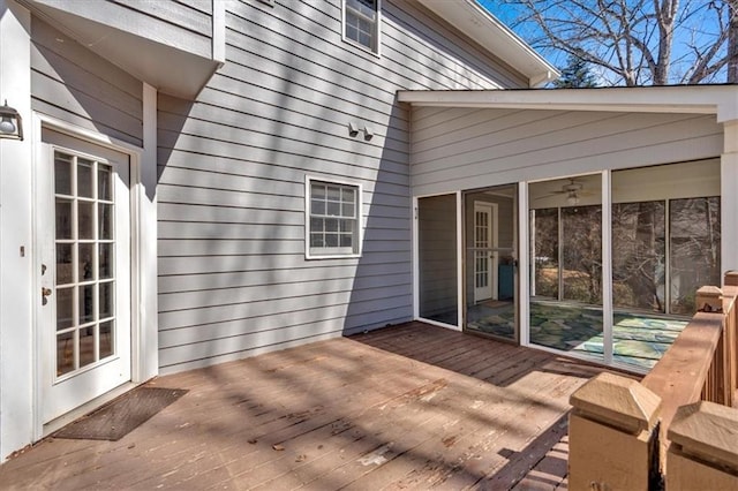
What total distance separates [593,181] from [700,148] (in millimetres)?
2949

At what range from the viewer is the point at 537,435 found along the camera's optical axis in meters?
2.41

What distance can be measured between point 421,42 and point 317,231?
12.1 feet

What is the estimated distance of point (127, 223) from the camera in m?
3.16

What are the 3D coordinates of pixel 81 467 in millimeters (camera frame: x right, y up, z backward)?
(-1694, -1307, -2105)

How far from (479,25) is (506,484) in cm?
694

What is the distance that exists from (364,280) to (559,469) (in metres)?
3.37

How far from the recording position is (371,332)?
16.6 feet

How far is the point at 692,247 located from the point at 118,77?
834 centimetres

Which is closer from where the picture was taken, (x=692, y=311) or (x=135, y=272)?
(x=135, y=272)

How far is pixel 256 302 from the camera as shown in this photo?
404 cm

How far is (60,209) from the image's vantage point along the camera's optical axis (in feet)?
8.46

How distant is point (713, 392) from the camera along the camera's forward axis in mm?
1549

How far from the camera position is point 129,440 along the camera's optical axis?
2.37 m

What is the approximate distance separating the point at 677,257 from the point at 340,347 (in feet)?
20.1

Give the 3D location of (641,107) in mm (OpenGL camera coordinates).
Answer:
(2470, 1248, -3240)

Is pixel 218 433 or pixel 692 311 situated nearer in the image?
pixel 218 433

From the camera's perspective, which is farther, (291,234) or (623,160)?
(291,234)

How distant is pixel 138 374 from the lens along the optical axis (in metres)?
3.20

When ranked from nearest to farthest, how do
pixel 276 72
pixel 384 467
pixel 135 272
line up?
pixel 384 467 < pixel 135 272 < pixel 276 72

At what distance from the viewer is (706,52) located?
8734mm

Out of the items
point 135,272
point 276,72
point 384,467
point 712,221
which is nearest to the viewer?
point 384,467

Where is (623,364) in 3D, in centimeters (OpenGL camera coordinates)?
(261, -123, -367)
